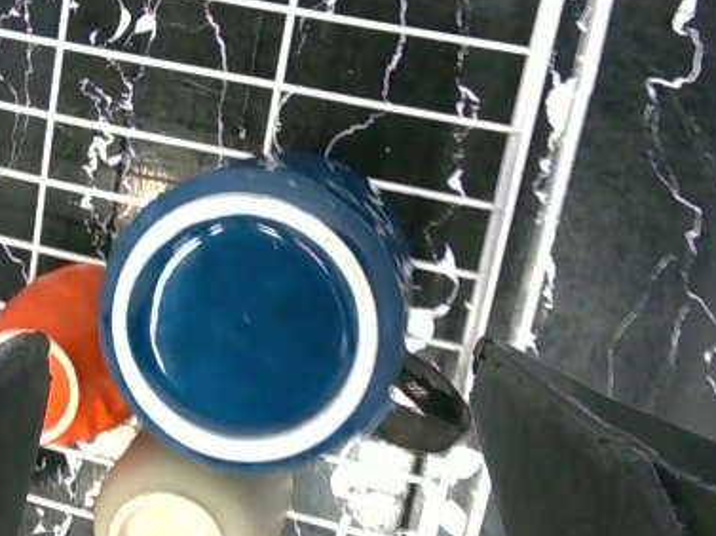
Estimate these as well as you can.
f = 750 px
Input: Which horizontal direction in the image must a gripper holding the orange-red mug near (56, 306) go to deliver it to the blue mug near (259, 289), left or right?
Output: right
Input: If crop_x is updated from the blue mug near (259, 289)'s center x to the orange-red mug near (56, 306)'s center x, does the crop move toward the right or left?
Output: left
